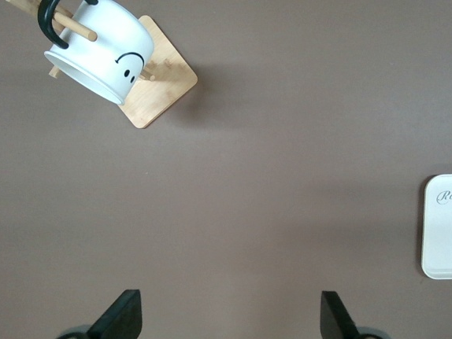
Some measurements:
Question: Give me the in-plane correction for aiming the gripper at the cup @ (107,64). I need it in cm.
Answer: 14.5 to the left, 18.5 up

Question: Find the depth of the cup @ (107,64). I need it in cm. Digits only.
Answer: 32.8

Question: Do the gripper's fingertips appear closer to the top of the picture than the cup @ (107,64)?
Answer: no

